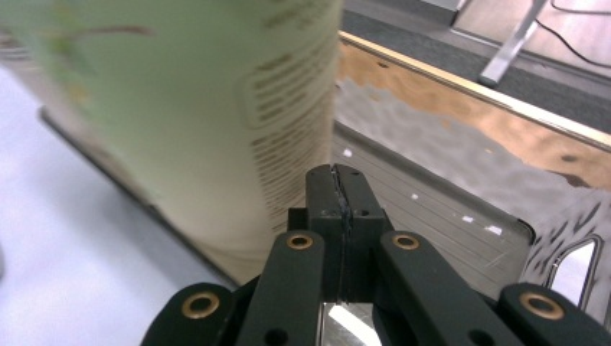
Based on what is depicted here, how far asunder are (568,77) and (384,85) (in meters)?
1.432

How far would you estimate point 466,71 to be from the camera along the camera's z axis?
1.256m

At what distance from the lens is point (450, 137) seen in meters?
0.197

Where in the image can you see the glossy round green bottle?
[218, 108]

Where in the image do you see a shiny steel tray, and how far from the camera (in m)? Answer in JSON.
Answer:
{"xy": [463, 216], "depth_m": 0.208}

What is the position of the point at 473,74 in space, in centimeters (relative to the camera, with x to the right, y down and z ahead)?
(67.4, -39.3, 124.6)

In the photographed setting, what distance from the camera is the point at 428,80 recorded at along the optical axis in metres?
0.178

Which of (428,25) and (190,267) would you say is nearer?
(190,267)

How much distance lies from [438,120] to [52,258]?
0.260 m

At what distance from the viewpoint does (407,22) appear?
57.17 inches

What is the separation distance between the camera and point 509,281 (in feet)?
0.604

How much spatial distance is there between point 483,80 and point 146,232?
133.4 cm

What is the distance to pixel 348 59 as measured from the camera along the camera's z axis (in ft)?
0.675

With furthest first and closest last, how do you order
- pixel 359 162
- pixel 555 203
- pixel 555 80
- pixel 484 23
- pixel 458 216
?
pixel 484 23 → pixel 555 80 → pixel 359 162 → pixel 458 216 → pixel 555 203

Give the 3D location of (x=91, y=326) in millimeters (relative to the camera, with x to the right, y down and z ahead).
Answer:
(-121, 88, 177)

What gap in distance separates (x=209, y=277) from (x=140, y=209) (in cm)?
7.3

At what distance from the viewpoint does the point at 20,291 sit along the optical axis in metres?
0.189

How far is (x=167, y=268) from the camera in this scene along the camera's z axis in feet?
0.635

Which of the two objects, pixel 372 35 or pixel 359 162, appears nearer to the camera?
pixel 359 162
